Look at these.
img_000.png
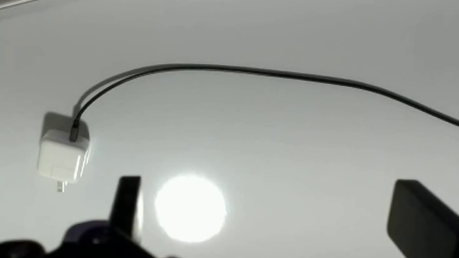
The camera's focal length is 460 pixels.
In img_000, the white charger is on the left.
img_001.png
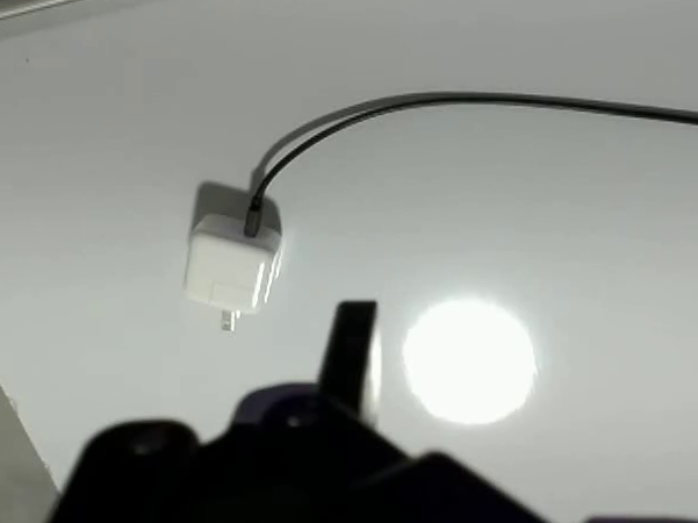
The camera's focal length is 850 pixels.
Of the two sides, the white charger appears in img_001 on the left.
